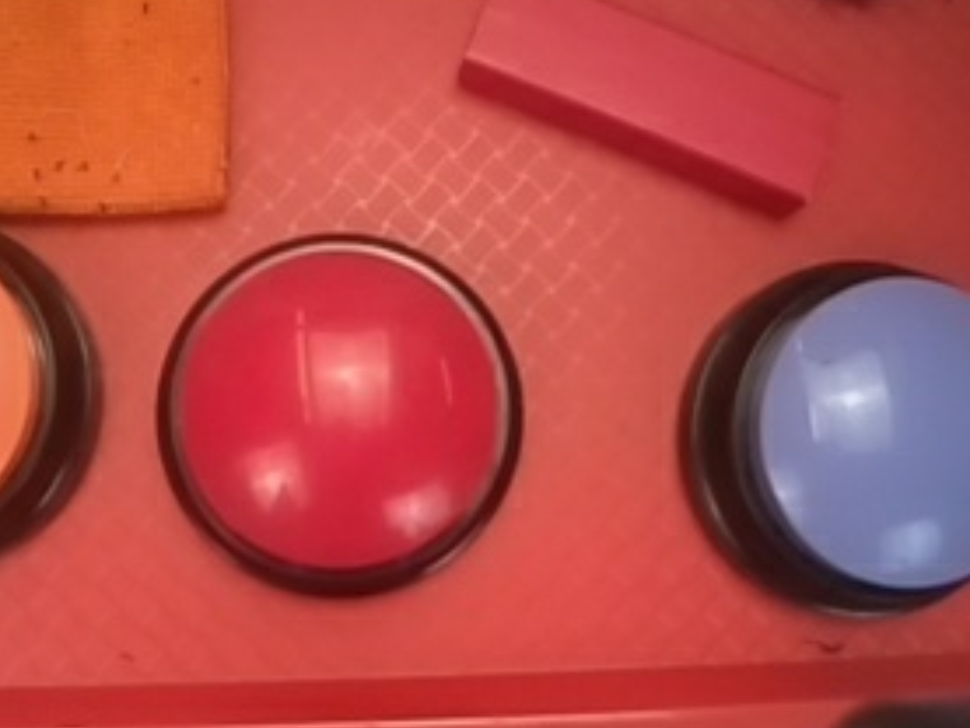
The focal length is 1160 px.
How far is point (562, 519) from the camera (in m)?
0.327
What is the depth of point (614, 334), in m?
0.330
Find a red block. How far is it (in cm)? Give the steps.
Position in the image: (565, 57)
Edge pixels: (481, 23), (822, 162)
Size in the image = sqrt((822 - 481)^2 + (162 - 23)^2) = 368 px
Physical size: about 10.3 cm
Distance from the camera = focal length * physical size / size in the image = 1160 * 10.3 / 368 = 32.5 cm
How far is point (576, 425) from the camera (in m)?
0.329
